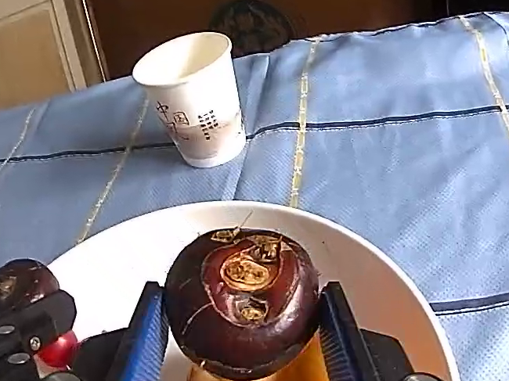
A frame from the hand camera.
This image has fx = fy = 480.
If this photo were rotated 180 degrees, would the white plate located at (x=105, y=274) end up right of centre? yes
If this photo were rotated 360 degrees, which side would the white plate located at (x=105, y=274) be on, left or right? left
